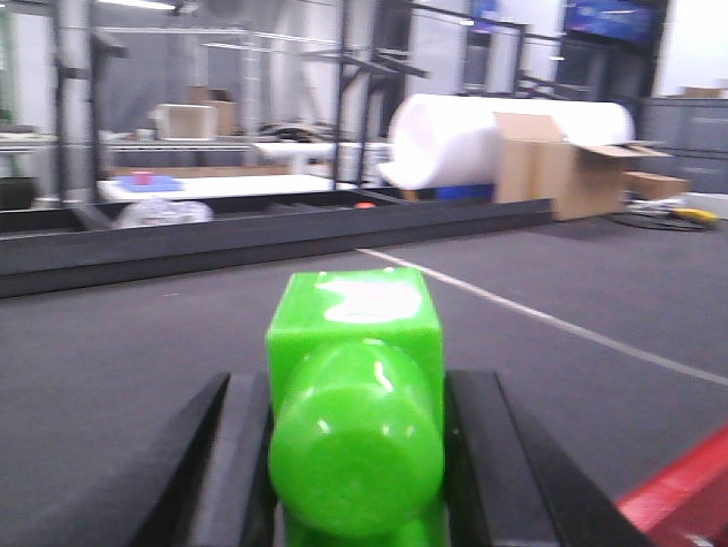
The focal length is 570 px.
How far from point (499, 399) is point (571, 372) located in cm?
74.2

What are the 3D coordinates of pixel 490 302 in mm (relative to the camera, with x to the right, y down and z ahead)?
(229, 52, 1038)

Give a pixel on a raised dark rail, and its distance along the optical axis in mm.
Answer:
(225,233), 1111 mm

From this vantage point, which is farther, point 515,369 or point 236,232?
point 236,232

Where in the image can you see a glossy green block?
(355, 458)

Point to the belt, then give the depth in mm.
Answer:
(110, 343), 779 mm

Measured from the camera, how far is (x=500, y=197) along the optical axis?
174.4cm

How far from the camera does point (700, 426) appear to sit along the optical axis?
2.208 ft

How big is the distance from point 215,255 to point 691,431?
2.737 feet

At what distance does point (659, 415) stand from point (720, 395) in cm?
11.1

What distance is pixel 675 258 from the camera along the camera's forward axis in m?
1.391

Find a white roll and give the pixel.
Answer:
(445, 137)

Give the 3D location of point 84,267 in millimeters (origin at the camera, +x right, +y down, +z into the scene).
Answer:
(-484, -10, 979)

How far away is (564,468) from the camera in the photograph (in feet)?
0.287

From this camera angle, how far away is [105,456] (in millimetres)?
552

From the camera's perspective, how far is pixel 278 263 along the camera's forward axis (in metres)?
1.196

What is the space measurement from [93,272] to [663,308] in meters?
1.024

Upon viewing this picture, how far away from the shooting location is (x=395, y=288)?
0.386 feet

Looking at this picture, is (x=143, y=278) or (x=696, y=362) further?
(x=143, y=278)

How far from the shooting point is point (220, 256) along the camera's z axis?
3.693ft

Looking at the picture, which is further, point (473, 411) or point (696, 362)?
point (696, 362)
